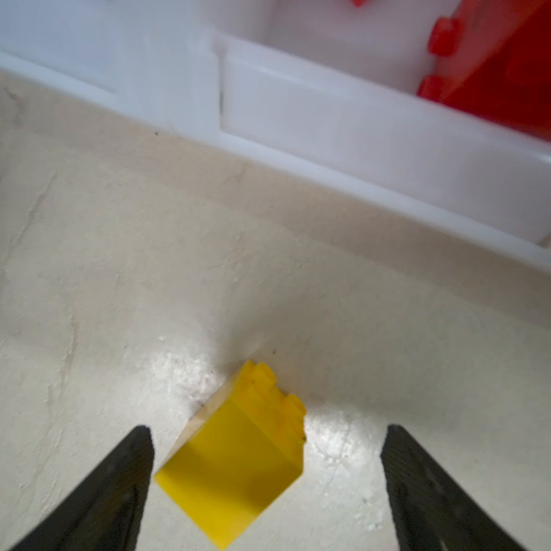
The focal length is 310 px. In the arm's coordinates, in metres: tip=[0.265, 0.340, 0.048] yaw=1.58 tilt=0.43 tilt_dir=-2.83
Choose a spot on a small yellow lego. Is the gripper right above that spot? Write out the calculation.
Small yellow lego: pixel (238, 467)
Going straight down, the gripper lands at: (267, 440)
Offset right in the picture ≈ -0.009 m
Offset up in the picture ≈ -0.009 m
Picture right, in the arm's axes = (cos(yaw), sin(yaw)) = (cos(1.58), sin(1.58)) = (-0.009, 1.000)
Picture up, in the arm's axes = (-sin(yaw), cos(yaw)) = (-1.000, -0.009)
Move = offset right * picture right + offset up * picture up = -0.009 * (-0.009, 1.000) + (-0.009) * (-1.000, -0.009) = (0.009, -0.009) m
New position = tip + move = (0.265, 0.340) + (0.009, -0.009) = (0.274, 0.331) m
Distance to move = sqrt(0.009^2 + (-0.009)^2) = 0.013 m
Lined up (within 0.02 m)? 0.013 < 0.02, so yes
